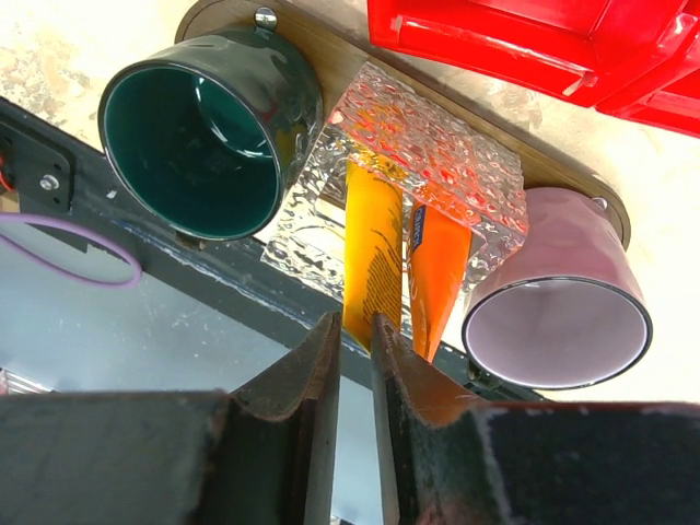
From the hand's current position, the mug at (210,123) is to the left.
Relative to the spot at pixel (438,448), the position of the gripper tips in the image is higher.
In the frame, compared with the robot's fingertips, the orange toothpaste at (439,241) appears higher.
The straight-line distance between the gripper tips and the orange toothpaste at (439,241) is 0.057m.
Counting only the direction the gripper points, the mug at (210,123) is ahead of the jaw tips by 0.155m.
